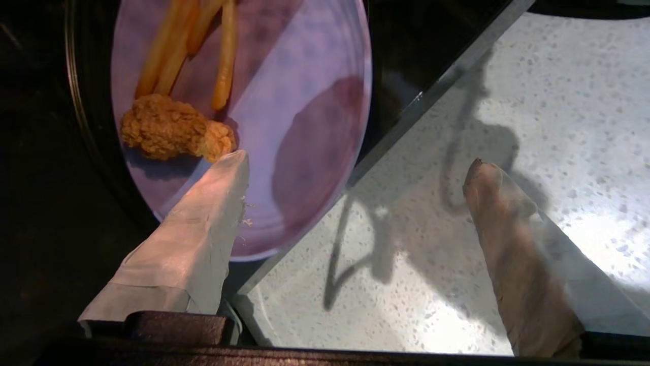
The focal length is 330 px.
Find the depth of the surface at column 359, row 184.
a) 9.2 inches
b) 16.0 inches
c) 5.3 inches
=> a)
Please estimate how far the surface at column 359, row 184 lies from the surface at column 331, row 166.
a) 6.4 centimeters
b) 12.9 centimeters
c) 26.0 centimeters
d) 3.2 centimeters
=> a)
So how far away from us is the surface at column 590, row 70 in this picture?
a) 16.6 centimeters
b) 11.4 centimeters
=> a)
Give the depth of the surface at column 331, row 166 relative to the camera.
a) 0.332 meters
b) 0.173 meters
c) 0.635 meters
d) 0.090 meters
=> b)
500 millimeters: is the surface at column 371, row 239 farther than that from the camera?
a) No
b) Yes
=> a)
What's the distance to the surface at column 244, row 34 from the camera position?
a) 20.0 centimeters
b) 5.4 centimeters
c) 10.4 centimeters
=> a)
